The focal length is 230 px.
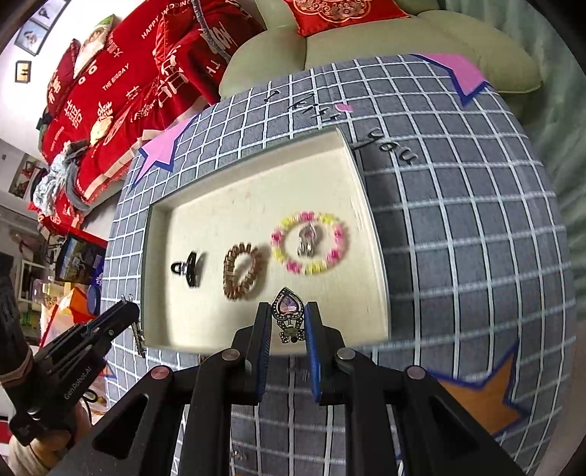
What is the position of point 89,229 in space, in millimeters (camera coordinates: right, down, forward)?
(-1936, -125, 1604)

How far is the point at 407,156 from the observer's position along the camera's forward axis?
223mm

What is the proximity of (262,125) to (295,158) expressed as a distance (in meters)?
0.101

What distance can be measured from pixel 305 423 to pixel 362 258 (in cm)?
17.4

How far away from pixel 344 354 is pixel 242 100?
0.423m

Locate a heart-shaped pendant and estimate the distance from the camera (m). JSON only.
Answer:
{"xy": [288, 309], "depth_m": 0.125}

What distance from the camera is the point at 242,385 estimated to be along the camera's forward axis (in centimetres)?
6.2

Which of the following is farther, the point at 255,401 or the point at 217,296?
the point at 217,296

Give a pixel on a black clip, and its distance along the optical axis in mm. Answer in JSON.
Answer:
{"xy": [188, 268], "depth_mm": 261}

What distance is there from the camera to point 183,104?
2.322 feet

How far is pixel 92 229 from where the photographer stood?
1.567m

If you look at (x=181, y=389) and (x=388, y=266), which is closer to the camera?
(x=181, y=389)

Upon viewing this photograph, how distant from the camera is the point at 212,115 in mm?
381

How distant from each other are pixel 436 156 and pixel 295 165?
0.540ft

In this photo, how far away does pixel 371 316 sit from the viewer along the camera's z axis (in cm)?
19.0

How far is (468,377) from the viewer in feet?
0.451

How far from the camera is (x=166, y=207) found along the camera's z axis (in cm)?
32.2

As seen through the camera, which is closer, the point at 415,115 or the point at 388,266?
the point at 388,266

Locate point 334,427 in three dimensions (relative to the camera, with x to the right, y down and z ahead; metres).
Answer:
(0.041, 0.178, 0.166)

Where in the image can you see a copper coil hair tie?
(245,271)

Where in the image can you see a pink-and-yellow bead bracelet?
(339,234)
